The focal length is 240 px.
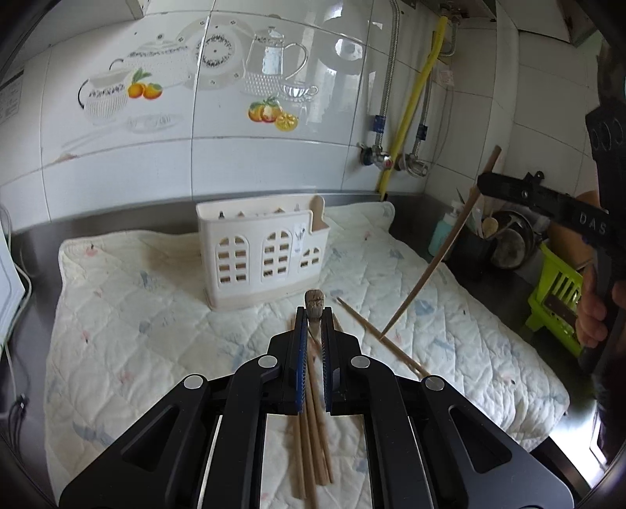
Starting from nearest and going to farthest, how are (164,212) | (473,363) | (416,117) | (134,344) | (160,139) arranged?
(134,344) < (473,363) < (160,139) < (164,212) < (416,117)

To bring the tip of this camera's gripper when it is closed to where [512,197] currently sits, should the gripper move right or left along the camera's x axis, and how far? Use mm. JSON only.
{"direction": "right", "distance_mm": 137}

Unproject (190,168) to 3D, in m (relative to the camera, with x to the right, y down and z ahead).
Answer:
(-0.224, -0.152, 0.371)

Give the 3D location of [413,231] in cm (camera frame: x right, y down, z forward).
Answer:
(30.8, -6.7, 71.5)

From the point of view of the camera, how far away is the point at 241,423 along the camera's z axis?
0.052 m

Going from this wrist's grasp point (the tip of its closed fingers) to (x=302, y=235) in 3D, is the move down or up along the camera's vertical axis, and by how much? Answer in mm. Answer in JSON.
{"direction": "up", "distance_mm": 60}

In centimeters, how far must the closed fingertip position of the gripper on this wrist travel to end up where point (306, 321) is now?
1.8

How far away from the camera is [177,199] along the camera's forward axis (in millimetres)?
379

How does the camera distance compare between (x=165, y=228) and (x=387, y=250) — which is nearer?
(x=165, y=228)

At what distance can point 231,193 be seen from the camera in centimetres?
43.5

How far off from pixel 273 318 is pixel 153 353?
0.580 ft

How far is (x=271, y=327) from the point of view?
0.316 meters

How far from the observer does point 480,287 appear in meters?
0.489

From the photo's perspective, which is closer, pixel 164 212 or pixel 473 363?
pixel 473 363

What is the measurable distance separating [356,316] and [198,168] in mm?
371

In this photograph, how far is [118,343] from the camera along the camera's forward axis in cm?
22.3

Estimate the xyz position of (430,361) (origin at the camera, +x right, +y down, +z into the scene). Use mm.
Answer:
(164, 154, 292)

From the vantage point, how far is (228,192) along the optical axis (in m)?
0.432

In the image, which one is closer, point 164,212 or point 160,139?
point 160,139

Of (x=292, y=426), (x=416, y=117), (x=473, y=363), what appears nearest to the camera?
(x=292, y=426)

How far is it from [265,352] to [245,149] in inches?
13.58

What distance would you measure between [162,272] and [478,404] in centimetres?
54.1

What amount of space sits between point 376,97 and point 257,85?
0.915ft

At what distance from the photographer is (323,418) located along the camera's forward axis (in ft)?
0.690

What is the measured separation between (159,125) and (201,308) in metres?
0.311

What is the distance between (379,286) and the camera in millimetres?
438

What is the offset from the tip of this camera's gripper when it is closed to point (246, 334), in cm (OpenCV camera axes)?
(-9.1, 7.2, 16.8)
